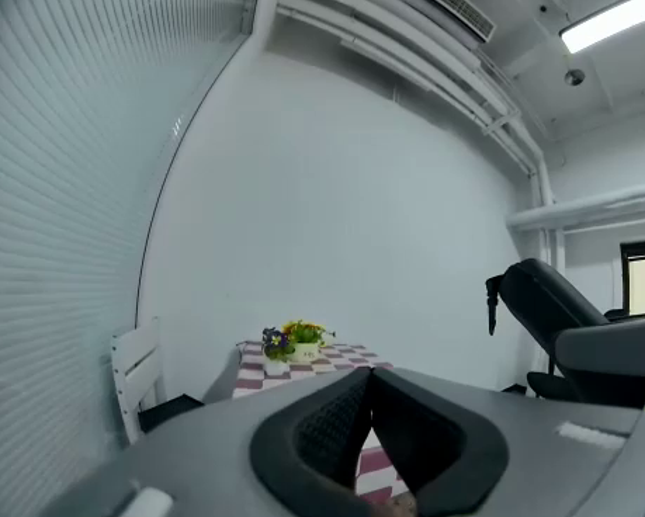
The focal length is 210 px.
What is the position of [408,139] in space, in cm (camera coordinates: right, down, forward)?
(62.4, -93.7, 143.3)

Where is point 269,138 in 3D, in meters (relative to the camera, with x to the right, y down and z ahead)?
(-0.325, -0.680, 1.150)

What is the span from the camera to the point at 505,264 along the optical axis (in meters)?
1.670

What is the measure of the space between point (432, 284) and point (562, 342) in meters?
1.427

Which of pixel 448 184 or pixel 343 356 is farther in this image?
pixel 448 184

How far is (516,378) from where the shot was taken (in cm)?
162.6

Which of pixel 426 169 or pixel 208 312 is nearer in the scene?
pixel 208 312

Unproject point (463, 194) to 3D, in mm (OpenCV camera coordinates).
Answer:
(1201, -584, 1552)

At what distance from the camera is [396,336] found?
1243 millimetres

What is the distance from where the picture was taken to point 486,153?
176.6 cm

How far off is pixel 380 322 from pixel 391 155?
1154 mm

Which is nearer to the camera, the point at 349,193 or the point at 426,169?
the point at 349,193

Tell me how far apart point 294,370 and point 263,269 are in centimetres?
54.1

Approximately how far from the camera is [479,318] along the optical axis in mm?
1485

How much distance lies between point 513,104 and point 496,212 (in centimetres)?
108.7

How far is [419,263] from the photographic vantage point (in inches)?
52.91

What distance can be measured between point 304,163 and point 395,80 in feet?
4.147

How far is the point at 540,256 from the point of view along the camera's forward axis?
1.527 meters

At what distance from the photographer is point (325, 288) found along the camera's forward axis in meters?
1.156

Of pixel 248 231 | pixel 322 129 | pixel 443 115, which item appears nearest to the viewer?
pixel 248 231

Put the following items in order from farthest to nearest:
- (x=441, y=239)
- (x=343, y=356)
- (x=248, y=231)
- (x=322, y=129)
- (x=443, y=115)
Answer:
(x=443, y=115)
(x=441, y=239)
(x=322, y=129)
(x=248, y=231)
(x=343, y=356)

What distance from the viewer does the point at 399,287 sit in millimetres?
1284

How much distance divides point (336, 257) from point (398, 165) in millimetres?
826
